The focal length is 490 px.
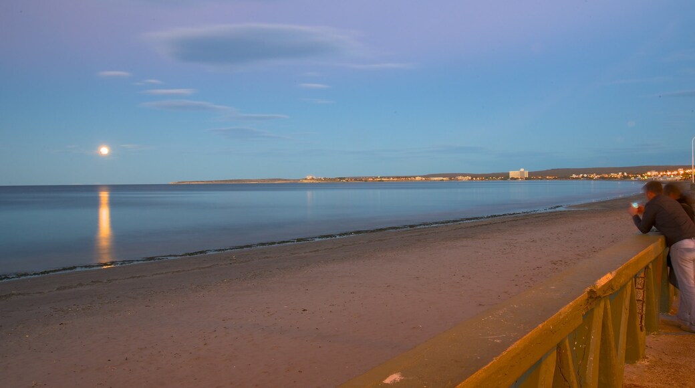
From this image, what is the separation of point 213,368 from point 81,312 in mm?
4497

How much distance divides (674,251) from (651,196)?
79 centimetres

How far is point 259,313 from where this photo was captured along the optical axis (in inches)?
319

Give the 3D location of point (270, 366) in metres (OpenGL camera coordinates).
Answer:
(-0.90, -2.02, -5.76)

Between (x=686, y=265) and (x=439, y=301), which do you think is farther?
(x=439, y=301)

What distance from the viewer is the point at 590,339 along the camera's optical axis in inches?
122

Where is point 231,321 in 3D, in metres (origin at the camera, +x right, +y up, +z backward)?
(-1.81, -1.99, -7.68)

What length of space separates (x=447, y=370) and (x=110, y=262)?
18743mm

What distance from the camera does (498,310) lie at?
2742mm

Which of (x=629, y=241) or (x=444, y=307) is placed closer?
(x=629, y=241)

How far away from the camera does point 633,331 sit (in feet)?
14.5

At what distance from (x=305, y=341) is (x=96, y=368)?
2.54 m

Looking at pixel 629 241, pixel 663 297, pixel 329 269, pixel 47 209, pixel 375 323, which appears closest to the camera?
pixel 629 241

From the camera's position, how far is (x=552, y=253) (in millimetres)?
13602

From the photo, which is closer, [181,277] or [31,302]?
[31,302]

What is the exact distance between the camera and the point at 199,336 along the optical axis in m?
7.00

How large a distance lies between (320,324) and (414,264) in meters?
5.70

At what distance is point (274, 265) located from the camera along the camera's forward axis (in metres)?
14.0

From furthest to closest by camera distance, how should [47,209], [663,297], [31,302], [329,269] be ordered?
[47,209]
[329,269]
[31,302]
[663,297]

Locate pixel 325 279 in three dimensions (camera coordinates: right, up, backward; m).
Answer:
(-0.50, -1.91, -10.99)

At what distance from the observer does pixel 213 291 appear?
10.3 meters

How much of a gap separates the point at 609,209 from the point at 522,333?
3655 centimetres

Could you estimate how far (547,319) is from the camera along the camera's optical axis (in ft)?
7.84
